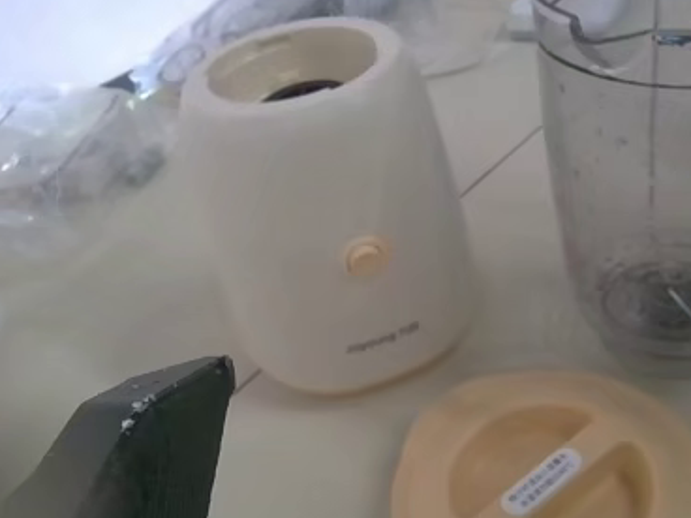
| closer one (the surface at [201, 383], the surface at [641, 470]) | The surface at [201, 383]. |
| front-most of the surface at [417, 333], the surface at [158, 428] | The surface at [158, 428]. |
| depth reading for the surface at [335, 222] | 33cm. |
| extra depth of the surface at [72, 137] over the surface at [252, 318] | 23cm. |
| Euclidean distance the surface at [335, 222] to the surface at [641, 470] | 16cm. |
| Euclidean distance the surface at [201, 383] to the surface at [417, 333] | 28cm. |
